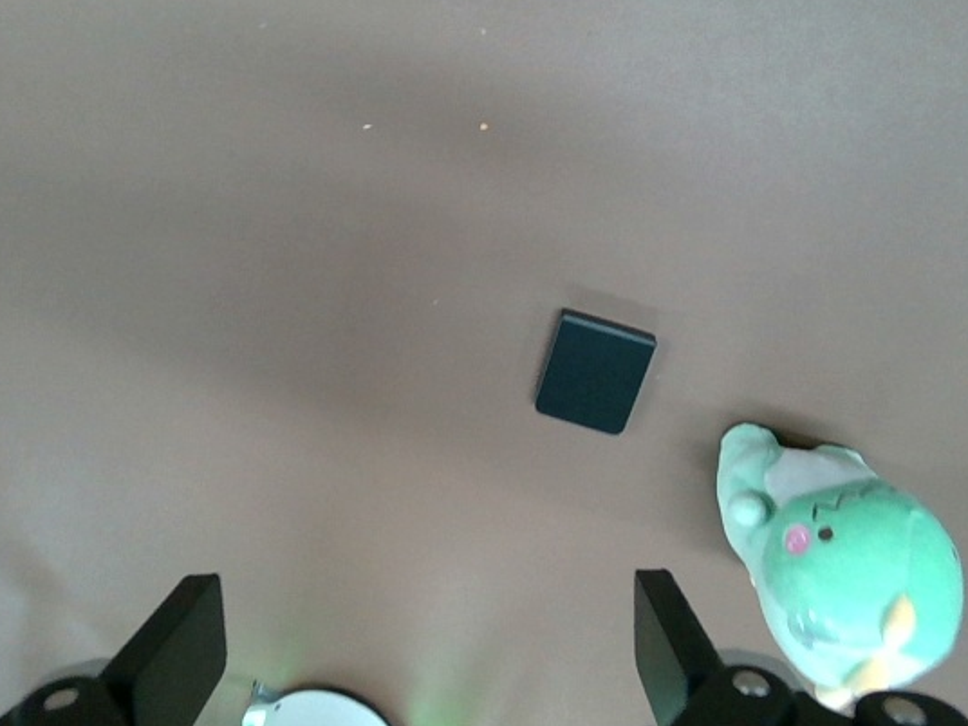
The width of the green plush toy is 105 millimeters.
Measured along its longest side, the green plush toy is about 149 millimeters.
